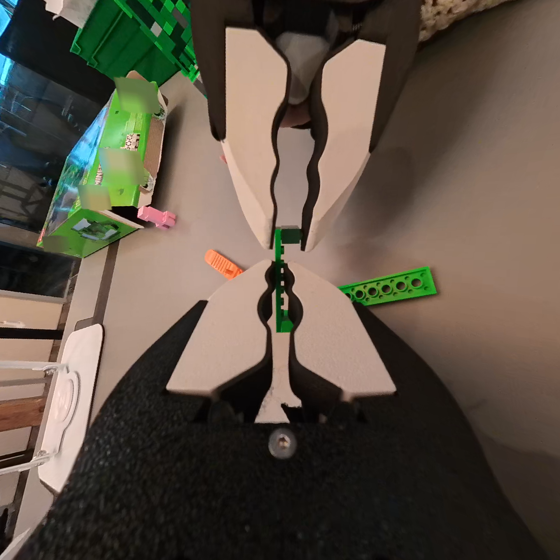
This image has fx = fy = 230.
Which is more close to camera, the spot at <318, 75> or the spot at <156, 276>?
spot at <318, 75>

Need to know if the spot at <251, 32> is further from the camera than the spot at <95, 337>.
No.

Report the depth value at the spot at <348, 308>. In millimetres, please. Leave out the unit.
92

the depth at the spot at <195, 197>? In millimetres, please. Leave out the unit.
308

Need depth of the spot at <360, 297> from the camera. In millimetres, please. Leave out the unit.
153

